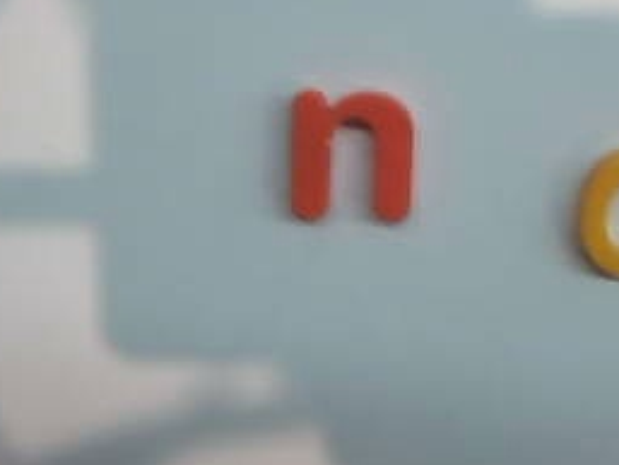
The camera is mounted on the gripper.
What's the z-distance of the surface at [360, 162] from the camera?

19.9 centimeters

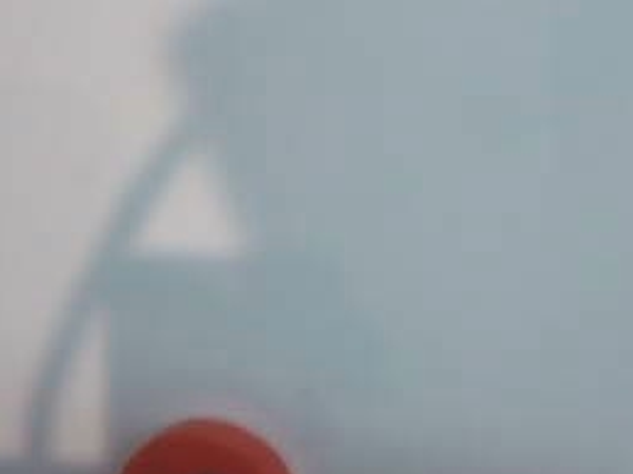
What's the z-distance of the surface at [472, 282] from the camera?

13.6 centimeters

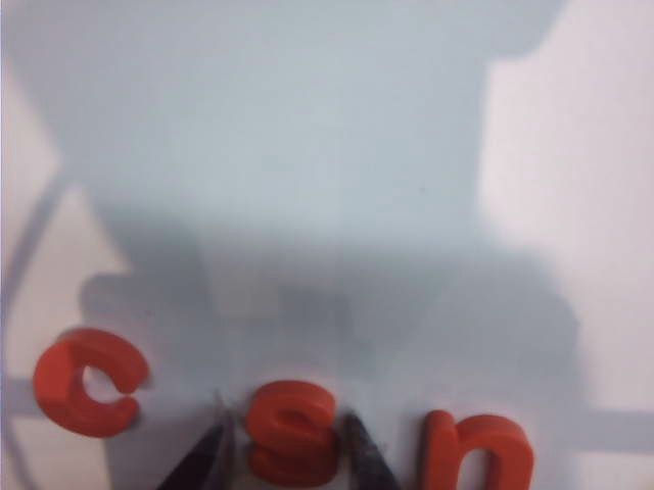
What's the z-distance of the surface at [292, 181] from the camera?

8.7 centimeters

